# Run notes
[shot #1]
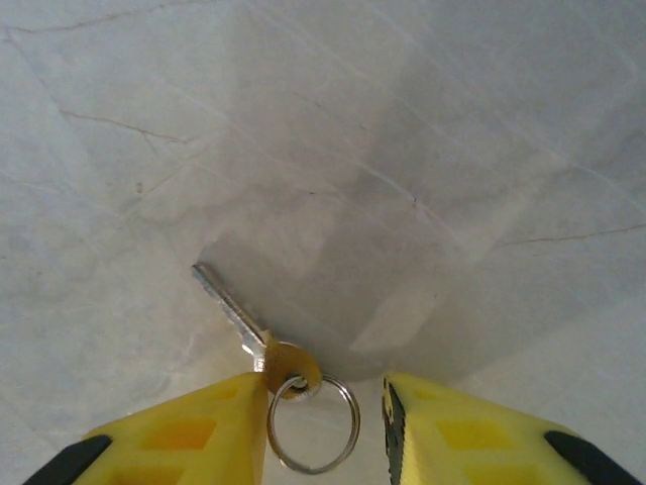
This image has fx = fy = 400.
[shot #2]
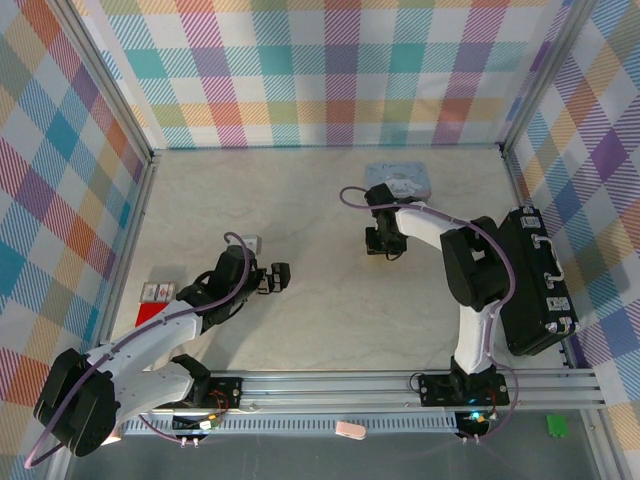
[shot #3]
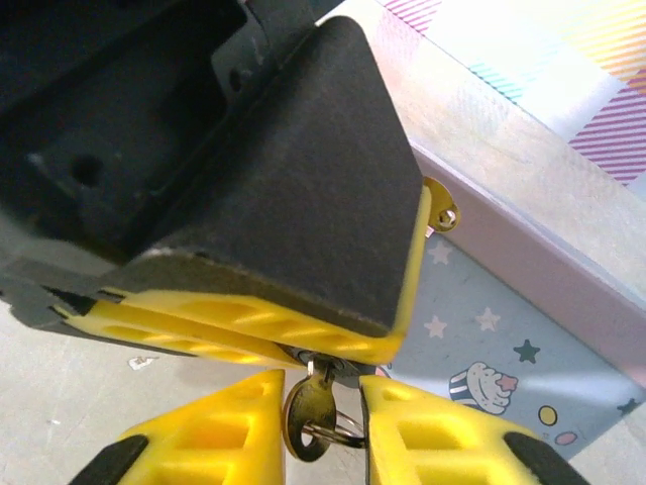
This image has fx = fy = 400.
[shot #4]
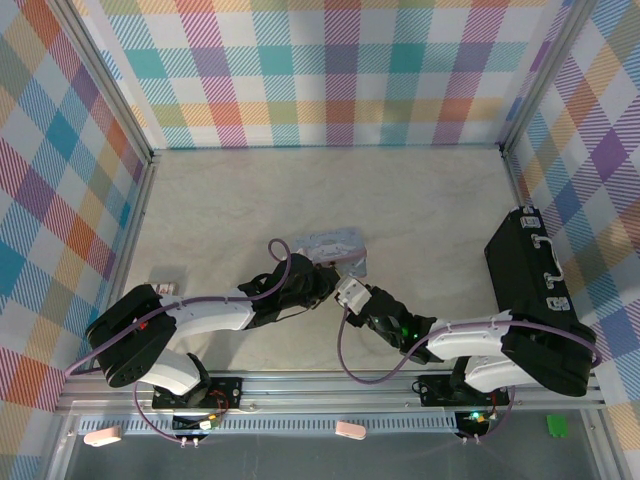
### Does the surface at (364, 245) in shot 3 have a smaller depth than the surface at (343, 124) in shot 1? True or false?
True.

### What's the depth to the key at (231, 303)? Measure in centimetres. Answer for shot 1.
8.9

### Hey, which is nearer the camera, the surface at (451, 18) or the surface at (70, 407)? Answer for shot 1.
surface at (451, 18)

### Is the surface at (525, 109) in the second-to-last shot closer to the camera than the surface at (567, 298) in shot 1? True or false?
False.

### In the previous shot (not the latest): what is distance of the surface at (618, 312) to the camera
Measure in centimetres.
10.3

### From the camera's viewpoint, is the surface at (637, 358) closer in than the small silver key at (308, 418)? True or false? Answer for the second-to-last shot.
False.

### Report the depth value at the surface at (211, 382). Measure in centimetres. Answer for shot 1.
9.5

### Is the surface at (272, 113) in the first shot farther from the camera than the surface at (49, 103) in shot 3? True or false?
True.

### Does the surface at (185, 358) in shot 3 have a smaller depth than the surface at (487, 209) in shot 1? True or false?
False.

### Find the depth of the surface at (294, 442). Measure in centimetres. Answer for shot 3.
8.0

